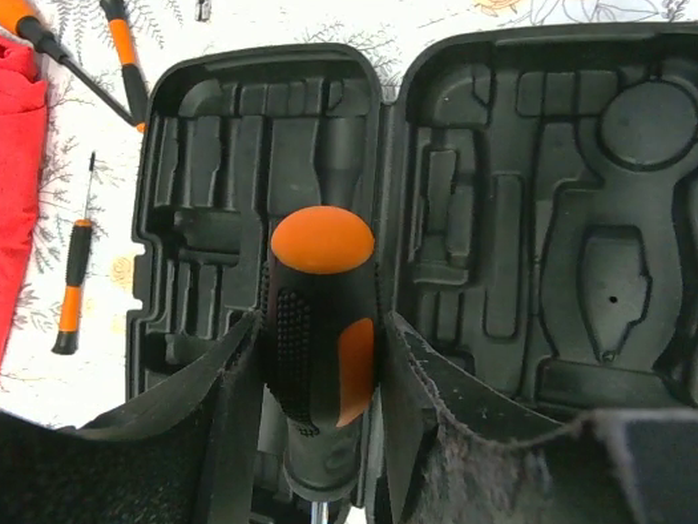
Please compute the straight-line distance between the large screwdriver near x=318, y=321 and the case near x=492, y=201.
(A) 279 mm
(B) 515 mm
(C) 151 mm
(C) 151 mm
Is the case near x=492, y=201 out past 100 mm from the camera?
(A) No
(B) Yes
(B) Yes
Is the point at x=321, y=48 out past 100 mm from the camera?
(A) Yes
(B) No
(A) Yes
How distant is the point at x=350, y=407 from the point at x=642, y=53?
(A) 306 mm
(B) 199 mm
(B) 199 mm
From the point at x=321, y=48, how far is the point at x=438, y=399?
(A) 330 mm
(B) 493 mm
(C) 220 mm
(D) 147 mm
(C) 220 mm
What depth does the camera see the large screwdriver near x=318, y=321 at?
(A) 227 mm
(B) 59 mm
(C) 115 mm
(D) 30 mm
(C) 115 mm
